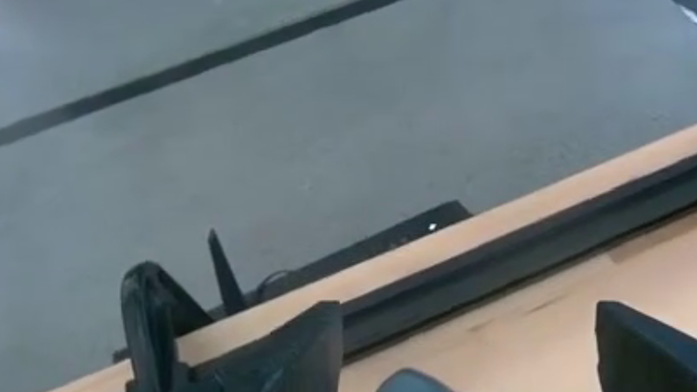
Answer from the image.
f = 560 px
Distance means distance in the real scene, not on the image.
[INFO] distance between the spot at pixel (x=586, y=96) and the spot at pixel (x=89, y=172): 1.4 metres
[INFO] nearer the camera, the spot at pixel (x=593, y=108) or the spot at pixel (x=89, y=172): The spot at pixel (x=593, y=108)
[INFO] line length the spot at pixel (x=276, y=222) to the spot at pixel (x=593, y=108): 0.9 metres
